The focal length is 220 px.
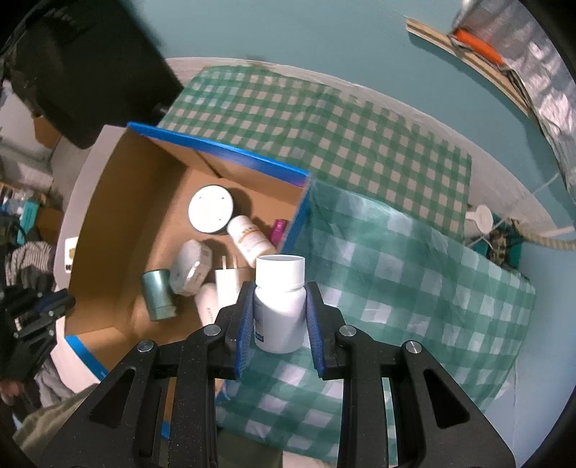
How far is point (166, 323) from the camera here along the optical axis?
0.27 metres

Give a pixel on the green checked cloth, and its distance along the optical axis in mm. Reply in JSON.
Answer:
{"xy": [396, 252], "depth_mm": 246}

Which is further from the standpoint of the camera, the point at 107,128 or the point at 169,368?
the point at 107,128

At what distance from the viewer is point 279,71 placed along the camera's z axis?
2.176ft

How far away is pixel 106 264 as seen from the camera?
0.24 metres

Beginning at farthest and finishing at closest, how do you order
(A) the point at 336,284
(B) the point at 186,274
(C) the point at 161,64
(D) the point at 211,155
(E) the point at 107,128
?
(C) the point at 161,64
(E) the point at 107,128
(A) the point at 336,284
(B) the point at 186,274
(D) the point at 211,155

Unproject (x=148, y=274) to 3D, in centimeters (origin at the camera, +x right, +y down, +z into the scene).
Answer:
(-16.1, 5.1, 23.8)

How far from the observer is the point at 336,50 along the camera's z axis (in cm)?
48.0

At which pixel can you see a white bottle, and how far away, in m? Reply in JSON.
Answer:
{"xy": [279, 309], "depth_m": 0.101}

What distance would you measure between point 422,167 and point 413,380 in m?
0.72

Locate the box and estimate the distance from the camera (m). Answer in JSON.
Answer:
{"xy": [108, 201], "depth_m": 0.213}

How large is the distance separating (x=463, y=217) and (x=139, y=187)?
2.707 feet

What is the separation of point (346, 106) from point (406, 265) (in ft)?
1.95

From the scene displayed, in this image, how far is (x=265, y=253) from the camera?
22.3 centimetres

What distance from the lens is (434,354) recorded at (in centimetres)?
21.7

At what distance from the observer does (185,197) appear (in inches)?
11.35

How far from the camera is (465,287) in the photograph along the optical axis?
0.734 feet

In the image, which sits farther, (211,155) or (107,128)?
(107,128)

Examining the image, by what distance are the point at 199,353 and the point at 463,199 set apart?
2.623ft

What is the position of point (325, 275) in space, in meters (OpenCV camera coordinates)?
(0.054, 0.050, 0.254)
